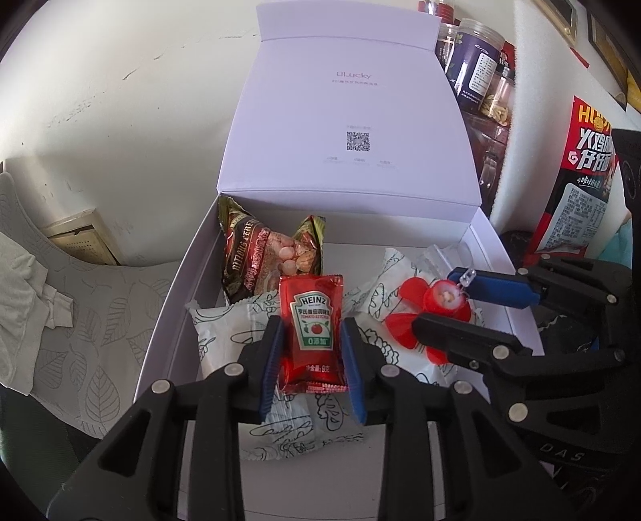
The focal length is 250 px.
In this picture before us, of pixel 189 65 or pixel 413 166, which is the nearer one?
pixel 413 166

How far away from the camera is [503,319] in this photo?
0.436ft

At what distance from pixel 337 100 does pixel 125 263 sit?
29.55 inches

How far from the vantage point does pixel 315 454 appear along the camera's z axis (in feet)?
0.362

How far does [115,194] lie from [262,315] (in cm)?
56.8

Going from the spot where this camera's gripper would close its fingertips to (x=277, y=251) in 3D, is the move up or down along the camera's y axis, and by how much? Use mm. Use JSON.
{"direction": "up", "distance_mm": 38}

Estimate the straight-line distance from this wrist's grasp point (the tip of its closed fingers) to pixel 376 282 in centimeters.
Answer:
4.7

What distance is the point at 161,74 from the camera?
275mm

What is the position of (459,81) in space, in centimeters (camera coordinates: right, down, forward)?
(16.7, -20.0, 18.9)

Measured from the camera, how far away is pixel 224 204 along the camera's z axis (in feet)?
0.584

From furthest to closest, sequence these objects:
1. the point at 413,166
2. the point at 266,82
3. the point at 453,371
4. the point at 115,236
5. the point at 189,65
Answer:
1. the point at 115,236
2. the point at 189,65
3. the point at 266,82
4. the point at 413,166
5. the point at 453,371

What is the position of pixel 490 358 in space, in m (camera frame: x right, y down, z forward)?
(0.066, 0.038, 0.068)

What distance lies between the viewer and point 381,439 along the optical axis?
0.377 feet

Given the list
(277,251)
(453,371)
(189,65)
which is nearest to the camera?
(453,371)

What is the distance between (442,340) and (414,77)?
25.5 centimetres

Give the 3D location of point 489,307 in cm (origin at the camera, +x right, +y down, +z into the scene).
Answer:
(13.6, 3.9, 15.2)

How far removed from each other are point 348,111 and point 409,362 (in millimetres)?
198

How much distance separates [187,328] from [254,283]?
0.169 ft

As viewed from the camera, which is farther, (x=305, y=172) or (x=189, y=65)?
(x=189, y=65)

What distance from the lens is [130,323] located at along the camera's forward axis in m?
0.450

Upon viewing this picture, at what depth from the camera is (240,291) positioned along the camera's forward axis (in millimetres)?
155

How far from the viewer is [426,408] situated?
62 millimetres

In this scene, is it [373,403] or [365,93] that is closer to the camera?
[373,403]

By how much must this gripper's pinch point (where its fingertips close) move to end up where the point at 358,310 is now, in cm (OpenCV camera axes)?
(2.6, -0.5, 0.4)

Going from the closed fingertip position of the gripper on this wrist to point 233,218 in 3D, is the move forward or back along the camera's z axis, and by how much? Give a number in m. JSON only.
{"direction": "forward", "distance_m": 0.035}

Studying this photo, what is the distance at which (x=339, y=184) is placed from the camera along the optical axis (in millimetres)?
178

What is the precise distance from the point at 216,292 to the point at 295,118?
0.510 feet
